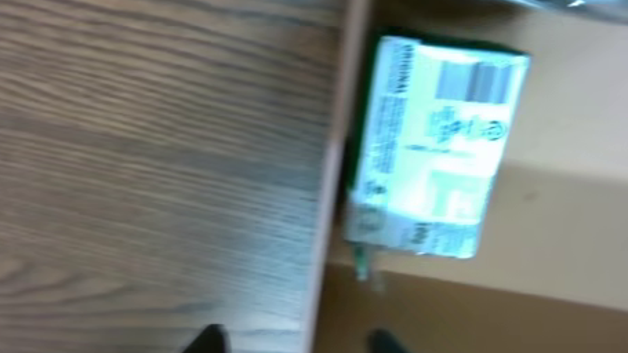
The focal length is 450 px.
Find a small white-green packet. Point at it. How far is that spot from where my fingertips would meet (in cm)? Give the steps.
Where the fingertips would meet: at (296, 346), depth ≈ 9.5 cm
Small white-green packet: at (439, 102), depth ≈ 15.8 cm
Forward = object depth - fingertip depth = 15.8 - 9.5 = 6.3 cm
Right of the fingertips ≈ 5.0 cm
Down from the fingertips ≈ -6.4 cm
Total distance = √(forward² + right² + down²) = √(6.3² + 5.0² + (-6.4)²) = 10.3 cm
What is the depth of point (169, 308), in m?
0.261
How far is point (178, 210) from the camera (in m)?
0.231
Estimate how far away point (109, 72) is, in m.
0.204
